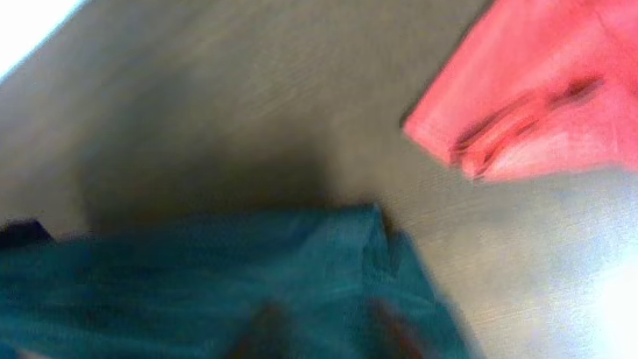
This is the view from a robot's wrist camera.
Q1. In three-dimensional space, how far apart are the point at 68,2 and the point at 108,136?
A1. Roughly 6.8 inches

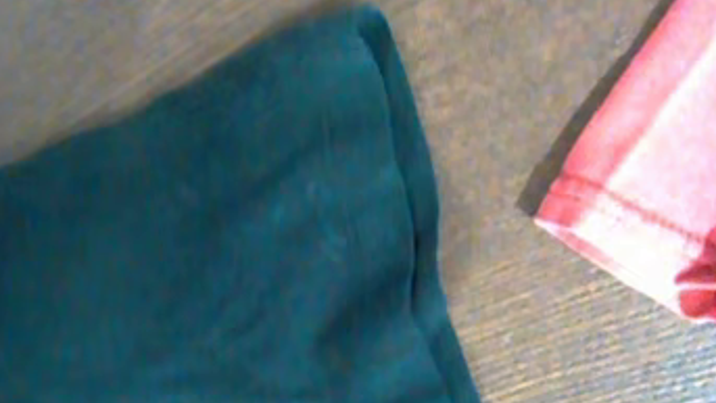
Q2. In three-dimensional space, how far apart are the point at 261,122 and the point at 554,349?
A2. Roughly 4.7 inches

